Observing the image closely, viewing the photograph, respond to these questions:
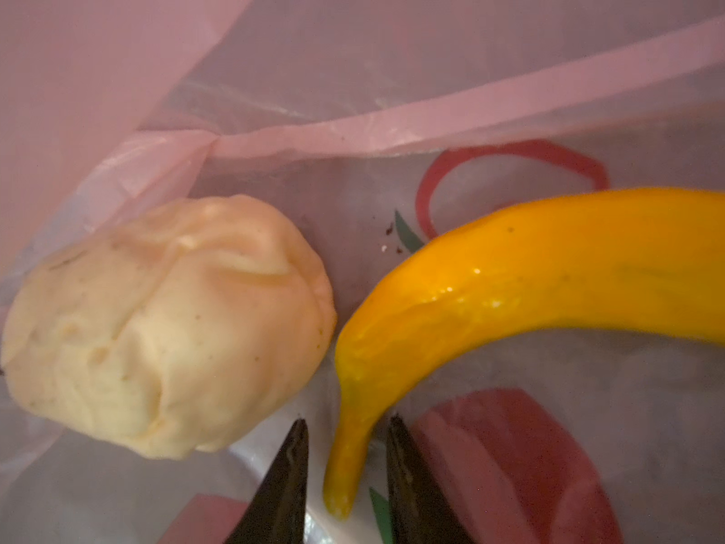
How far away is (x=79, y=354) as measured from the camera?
0.212 ft

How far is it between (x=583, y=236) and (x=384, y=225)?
0.179 feet

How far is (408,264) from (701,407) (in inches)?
3.02

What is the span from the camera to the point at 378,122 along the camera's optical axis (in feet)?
0.349

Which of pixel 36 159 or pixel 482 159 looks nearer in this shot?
pixel 482 159

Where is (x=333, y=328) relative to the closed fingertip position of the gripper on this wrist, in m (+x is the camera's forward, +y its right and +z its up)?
(0.005, -0.003, 0.031)

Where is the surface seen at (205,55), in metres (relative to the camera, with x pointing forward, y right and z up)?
(0.132, -0.071, 0.092)

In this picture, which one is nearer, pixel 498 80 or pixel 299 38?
pixel 498 80

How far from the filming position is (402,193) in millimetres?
103

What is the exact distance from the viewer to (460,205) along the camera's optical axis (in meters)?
0.097

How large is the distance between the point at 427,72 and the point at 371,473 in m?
0.124

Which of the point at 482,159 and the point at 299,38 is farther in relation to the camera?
the point at 299,38

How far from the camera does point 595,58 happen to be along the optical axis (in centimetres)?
8.9

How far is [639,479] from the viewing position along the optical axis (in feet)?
0.268

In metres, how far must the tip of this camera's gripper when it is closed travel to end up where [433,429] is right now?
0.029

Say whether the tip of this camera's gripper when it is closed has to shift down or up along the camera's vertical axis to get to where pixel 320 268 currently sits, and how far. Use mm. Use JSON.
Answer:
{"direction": "up", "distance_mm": 49}

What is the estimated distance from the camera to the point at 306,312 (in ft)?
0.283

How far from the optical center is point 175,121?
0.135 metres

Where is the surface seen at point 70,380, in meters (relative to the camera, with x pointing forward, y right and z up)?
(0.066, -0.066, -0.023)

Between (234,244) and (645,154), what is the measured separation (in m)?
0.110

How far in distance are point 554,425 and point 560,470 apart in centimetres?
1.1

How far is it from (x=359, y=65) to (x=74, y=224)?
163 millimetres

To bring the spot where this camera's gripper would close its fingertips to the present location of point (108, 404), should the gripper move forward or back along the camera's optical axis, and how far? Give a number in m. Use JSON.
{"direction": "back", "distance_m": 0.031}

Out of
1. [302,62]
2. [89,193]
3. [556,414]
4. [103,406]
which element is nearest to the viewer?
[103,406]

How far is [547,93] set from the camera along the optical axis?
9.2 cm

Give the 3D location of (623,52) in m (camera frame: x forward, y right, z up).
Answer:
(0.087, 0.072, 0.057)

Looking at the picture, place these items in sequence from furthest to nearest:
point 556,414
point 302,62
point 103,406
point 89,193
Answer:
1. point 89,193
2. point 302,62
3. point 556,414
4. point 103,406
